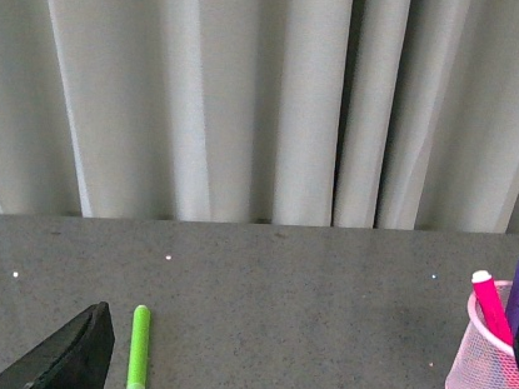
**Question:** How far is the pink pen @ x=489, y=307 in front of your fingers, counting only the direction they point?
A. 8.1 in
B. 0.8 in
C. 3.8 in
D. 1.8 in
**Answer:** A

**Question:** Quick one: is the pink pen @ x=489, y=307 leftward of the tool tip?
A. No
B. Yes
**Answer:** A

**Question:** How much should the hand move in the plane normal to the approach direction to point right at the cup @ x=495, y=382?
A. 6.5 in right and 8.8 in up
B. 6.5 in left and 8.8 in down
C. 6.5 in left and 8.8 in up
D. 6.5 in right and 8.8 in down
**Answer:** D

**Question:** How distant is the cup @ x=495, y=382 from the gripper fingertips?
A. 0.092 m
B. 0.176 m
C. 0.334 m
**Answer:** C

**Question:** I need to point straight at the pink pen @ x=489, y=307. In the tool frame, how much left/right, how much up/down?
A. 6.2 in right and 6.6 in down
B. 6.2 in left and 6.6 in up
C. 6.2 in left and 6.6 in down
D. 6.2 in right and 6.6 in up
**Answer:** A

